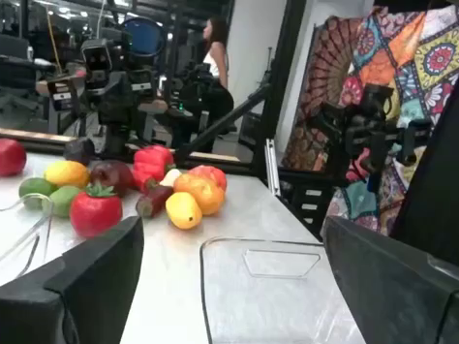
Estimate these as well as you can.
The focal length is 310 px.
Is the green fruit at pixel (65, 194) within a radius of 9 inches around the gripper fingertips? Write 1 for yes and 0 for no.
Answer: 0
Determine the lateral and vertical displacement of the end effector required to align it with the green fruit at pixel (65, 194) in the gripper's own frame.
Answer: 8.5 inches left; 4.9 inches down
